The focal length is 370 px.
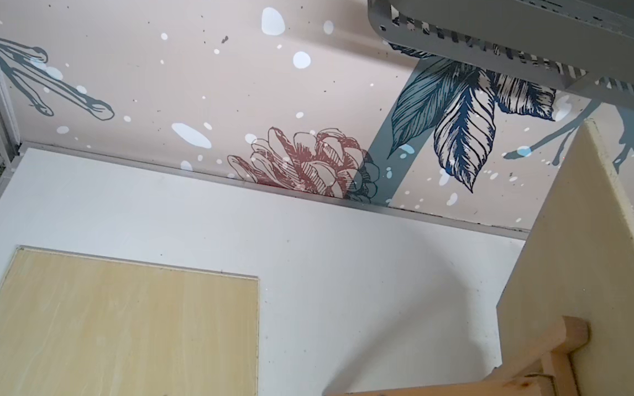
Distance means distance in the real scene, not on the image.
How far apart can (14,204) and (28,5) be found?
22.7 cm

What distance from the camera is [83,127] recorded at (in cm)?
51.6

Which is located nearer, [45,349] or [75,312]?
[45,349]

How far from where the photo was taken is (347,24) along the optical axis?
1.525ft

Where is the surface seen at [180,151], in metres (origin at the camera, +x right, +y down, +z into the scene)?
(-0.219, -0.070, 0.571)

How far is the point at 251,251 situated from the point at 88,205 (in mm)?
231

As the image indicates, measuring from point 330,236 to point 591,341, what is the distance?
1.148 ft

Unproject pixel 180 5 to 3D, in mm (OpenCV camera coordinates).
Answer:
(-159, -209, 417)

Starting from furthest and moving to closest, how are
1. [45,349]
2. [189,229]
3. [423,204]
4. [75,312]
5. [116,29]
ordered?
[423,204]
[189,229]
[116,29]
[75,312]
[45,349]

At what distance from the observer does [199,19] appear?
432mm

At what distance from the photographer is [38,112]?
48.8 centimetres

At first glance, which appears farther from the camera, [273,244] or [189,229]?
[273,244]

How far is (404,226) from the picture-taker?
2.197 feet

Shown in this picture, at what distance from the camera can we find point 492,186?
716 mm

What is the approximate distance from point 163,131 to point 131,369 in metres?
0.314

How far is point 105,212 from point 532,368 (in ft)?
1.660

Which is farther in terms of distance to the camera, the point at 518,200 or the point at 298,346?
the point at 518,200

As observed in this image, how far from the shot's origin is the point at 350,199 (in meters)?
0.695

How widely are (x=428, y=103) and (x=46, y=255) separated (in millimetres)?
543

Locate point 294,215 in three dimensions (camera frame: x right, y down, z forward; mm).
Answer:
(-39, 26, 595)

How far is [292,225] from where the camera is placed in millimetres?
583

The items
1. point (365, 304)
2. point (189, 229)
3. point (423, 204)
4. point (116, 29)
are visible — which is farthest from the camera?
point (423, 204)

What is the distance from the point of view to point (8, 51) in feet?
1.386
